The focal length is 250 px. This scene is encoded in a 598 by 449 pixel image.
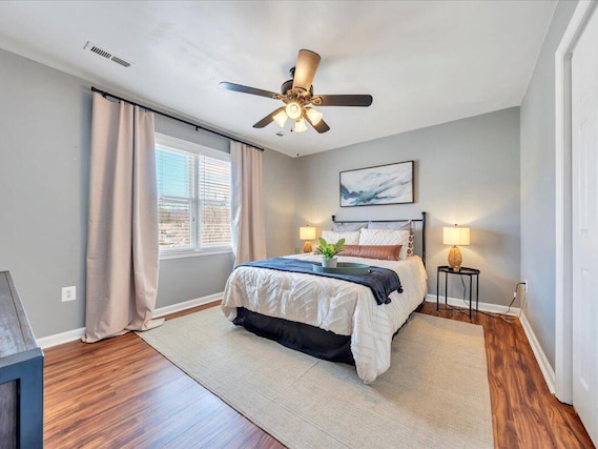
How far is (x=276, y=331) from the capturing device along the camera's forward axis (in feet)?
7.87

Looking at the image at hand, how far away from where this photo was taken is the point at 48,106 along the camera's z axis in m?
2.42

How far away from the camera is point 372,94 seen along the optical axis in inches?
107

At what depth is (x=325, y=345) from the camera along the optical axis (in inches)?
81.8

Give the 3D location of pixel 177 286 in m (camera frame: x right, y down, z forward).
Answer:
(-1.58, 0.81, 3.37)

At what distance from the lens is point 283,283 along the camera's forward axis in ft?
7.42

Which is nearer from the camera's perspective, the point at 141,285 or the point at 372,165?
the point at 141,285

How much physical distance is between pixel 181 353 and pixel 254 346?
63 centimetres

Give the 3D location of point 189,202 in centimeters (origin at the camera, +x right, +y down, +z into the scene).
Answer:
(-149, -30, 353)

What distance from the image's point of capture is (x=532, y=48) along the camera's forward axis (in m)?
1.95

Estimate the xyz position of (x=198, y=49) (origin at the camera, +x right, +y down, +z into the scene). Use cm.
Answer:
(-83, -146, 213)

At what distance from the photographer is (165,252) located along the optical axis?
3261 millimetres

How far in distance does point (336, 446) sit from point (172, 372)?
4.45 ft

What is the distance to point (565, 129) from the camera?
145cm

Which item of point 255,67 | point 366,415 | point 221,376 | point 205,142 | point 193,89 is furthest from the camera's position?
point 205,142

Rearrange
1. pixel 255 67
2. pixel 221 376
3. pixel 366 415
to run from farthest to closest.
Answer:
pixel 255 67, pixel 221 376, pixel 366 415

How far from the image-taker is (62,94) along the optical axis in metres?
2.49

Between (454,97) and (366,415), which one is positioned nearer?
(366,415)

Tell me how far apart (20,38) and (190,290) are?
2.86 meters

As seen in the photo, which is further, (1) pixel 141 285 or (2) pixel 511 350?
(1) pixel 141 285

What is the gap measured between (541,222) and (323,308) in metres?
1.91

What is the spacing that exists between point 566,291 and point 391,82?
225 centimetres

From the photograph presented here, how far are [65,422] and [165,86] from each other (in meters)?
2.86
